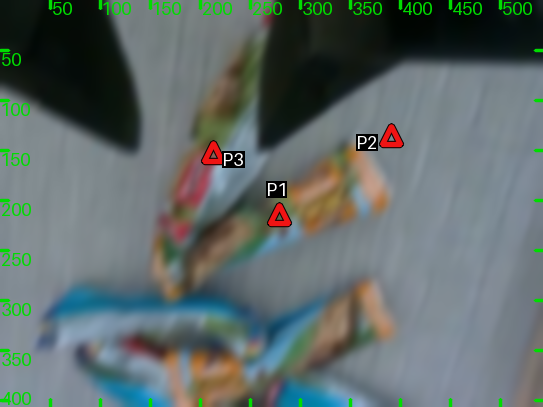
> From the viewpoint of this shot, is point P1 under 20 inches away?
Yes.
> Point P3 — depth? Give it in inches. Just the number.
7.6
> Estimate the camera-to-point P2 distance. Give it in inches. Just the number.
8.1
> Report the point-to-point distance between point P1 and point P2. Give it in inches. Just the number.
3.0
